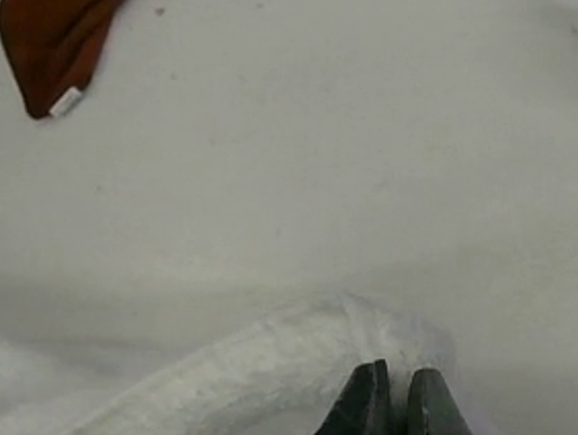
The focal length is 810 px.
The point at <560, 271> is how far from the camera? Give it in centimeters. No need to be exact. The point at <560, 271> is at a depth of 44 cm.
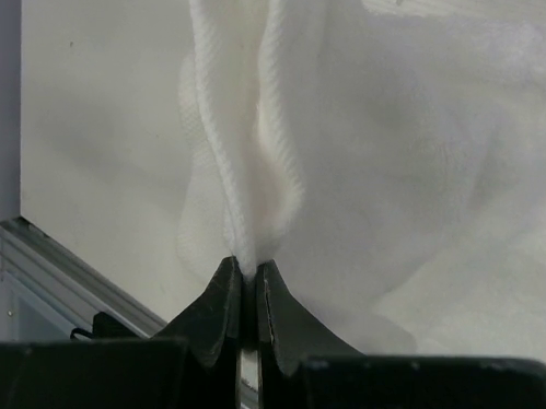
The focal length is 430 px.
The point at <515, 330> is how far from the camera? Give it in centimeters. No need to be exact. The point at <515, 330> is at a depth of 24 cm.
